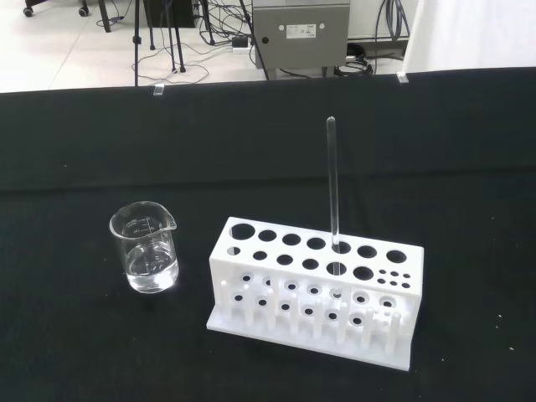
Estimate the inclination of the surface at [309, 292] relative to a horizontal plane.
82°
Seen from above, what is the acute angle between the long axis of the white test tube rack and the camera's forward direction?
75°
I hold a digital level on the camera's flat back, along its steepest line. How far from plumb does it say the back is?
41°
